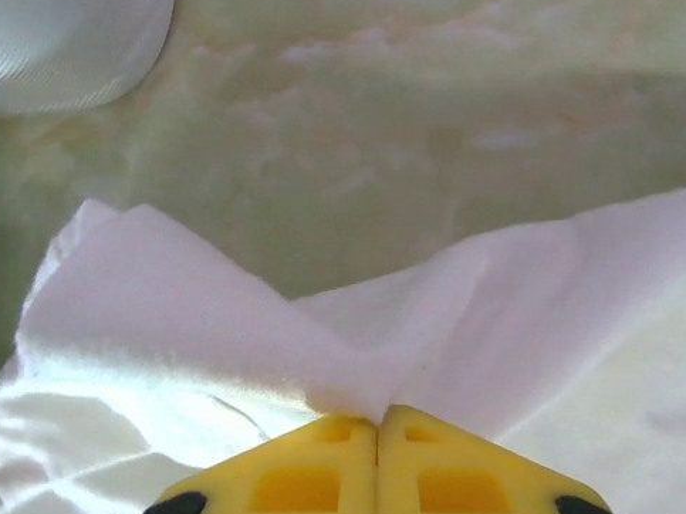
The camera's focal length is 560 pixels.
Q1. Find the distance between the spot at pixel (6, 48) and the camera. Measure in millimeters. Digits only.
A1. 136

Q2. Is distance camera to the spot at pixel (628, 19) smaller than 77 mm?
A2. nope

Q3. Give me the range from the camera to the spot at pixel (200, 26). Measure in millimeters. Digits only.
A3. 186

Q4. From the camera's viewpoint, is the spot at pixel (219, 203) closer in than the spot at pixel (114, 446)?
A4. nope

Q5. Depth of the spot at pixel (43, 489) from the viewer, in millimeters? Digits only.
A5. 168

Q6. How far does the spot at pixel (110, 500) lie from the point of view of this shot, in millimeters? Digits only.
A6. 163

